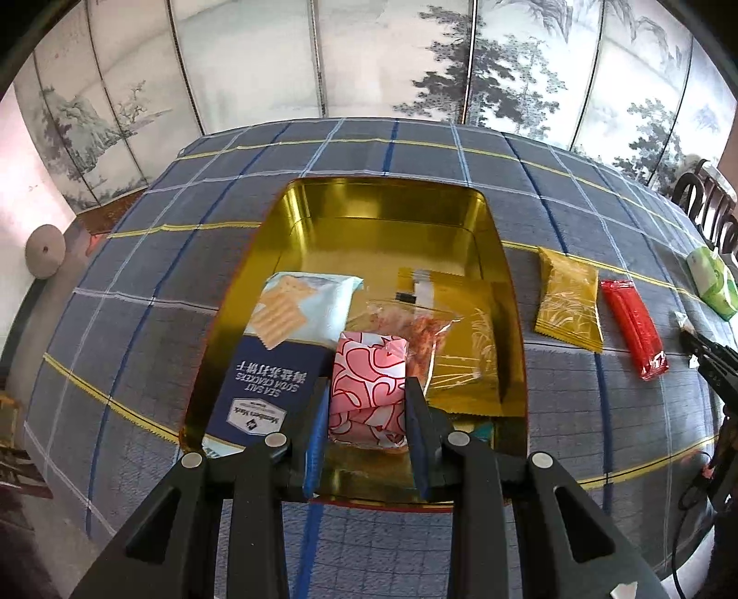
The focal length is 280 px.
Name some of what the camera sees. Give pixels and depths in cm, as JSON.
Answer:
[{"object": "pink-heart packet", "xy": [369, 384], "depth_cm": 11.0}, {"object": "gold tin", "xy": [385, 205], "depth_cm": 24.9}]

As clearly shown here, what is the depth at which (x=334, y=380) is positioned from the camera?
11.3 cm

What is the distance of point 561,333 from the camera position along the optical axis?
0.627 feet

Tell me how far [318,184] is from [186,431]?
0.719 feet

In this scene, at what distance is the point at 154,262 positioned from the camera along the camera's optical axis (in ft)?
0.84

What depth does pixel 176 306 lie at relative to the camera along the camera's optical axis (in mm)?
220

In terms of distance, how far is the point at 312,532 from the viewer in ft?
0.42

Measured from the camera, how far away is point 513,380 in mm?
141

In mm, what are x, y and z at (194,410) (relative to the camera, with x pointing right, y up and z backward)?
(-94, -53, -127)

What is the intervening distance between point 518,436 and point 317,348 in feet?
0.37

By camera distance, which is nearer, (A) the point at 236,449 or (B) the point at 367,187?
(A) the point at 236,449

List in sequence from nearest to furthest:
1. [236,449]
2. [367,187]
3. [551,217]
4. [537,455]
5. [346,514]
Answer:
[537,455] < [236,449] < [346,514] < [367,187] < [551,217]

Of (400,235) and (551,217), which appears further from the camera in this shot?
(551,217)

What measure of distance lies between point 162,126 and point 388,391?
1.36 m

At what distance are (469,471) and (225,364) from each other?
5.95 inches

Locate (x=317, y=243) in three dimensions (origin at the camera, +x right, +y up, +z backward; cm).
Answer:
(-4.6, 6.3, -25.0)

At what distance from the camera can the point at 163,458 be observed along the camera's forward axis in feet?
0.48

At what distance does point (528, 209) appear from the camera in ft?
0.93
